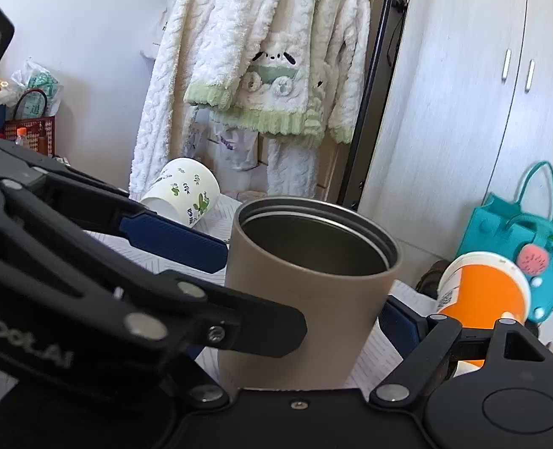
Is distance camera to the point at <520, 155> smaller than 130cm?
yes
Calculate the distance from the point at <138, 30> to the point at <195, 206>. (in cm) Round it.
approx 126cm
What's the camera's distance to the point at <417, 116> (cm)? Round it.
I'd say 79cm.
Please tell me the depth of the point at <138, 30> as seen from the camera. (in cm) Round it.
I'd say 108cm.
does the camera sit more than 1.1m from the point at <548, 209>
no
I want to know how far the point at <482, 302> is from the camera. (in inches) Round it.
About 7in.
